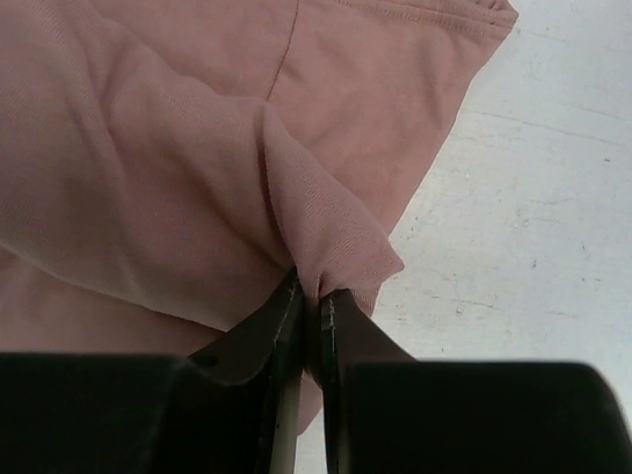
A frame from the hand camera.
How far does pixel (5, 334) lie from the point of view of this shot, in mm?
182 mm
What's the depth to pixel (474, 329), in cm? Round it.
23 cm
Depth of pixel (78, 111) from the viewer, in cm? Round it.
14 cm
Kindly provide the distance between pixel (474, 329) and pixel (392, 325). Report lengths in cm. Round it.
5 cm
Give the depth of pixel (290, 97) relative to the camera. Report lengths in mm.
194 mm
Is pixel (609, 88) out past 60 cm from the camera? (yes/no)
no
